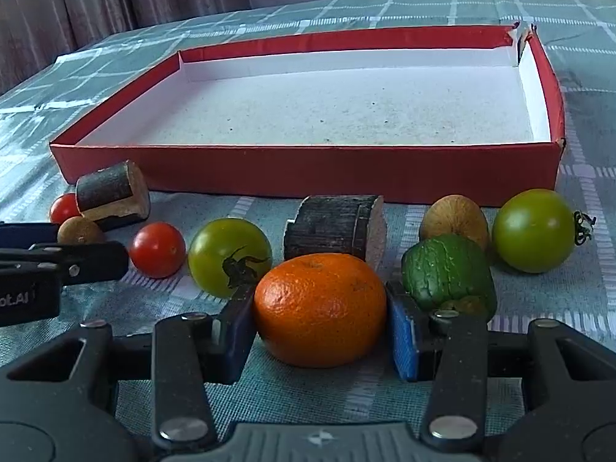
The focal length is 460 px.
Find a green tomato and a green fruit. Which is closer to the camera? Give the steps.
Green tomato: at (230, 253), depth ≈ 17.5 cm
Green fruit: at (445, 267), depth ≈ 15.0 cm
Depths: 15.0 < 17.5
Closer to the camera: green fruit
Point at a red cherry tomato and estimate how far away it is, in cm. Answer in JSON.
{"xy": [159, 245], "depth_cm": 19.9}
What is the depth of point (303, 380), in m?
0.143
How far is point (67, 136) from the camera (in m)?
0.302
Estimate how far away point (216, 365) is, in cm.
9.1
